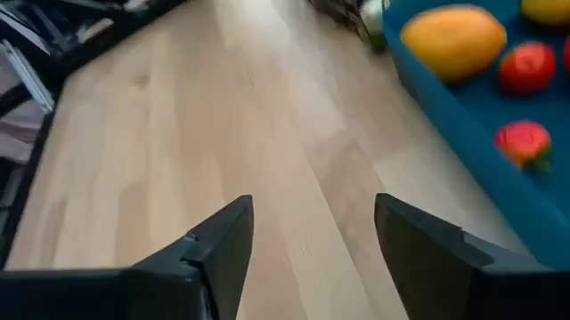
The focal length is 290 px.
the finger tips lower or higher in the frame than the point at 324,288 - higher
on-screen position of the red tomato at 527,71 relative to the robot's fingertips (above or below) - above
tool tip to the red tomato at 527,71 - 210mm
